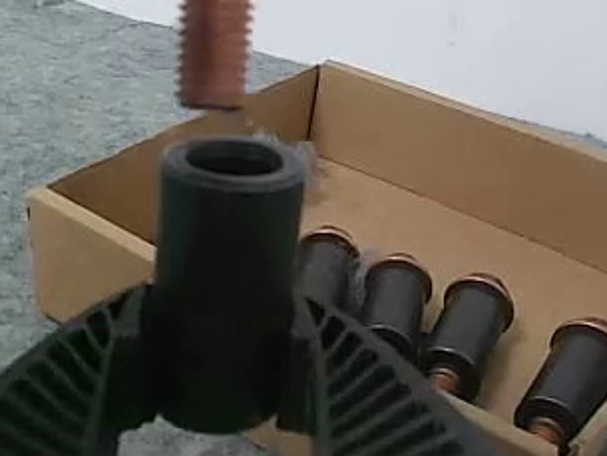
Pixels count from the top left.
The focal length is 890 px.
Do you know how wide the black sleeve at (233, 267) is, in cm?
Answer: 1.8 cm
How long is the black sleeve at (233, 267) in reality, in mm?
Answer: 40 mm
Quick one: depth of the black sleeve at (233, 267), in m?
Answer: 0.110 m
